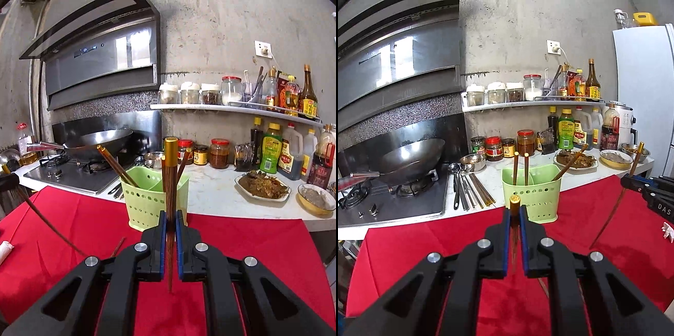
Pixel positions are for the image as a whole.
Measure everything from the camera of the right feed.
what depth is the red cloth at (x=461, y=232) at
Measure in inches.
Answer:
It's roughly 15.3in from the lens.
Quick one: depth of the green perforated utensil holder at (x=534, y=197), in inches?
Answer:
Close to 14.3in.
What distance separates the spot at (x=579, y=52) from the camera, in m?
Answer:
About 0.722m from the camera.
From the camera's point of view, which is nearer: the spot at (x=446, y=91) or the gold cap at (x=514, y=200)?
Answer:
The gold cap at (x=514, y=200) is nearer.
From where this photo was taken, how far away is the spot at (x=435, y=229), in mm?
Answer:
Somewhere near 398mm.
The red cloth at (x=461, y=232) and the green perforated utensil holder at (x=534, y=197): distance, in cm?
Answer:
The distance is about 21.4cm.
